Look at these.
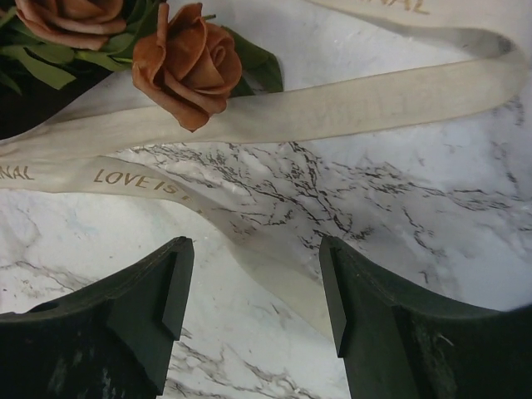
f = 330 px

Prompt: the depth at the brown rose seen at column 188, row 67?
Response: 11.4 cm

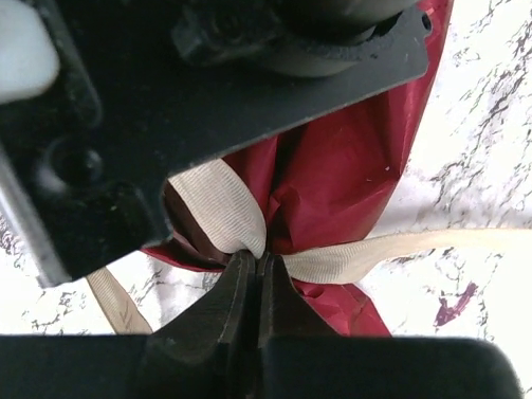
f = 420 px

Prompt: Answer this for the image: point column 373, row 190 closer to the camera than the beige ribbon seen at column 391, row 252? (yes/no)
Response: yes

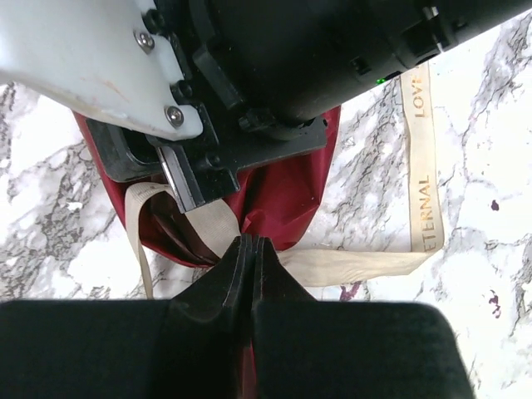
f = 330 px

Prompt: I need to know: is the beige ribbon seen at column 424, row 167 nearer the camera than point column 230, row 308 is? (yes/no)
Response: no

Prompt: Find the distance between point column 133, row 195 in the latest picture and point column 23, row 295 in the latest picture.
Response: 11.1 cm

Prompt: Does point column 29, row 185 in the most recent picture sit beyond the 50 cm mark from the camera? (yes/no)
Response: no

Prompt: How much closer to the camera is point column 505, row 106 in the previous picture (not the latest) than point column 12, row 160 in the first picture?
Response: 2.9 cm

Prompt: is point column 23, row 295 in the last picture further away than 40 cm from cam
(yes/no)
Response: no

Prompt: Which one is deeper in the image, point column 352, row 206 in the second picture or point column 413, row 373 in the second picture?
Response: point column 352, row 206 in the second picture

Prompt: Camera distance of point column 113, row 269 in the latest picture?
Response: 21.2 cm

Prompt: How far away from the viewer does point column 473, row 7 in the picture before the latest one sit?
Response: 16.9 cm

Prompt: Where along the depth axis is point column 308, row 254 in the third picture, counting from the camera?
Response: 21.5 cm

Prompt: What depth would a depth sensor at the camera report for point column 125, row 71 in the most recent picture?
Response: 7.1 cm

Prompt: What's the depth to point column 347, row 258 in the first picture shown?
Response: 10.9 cm

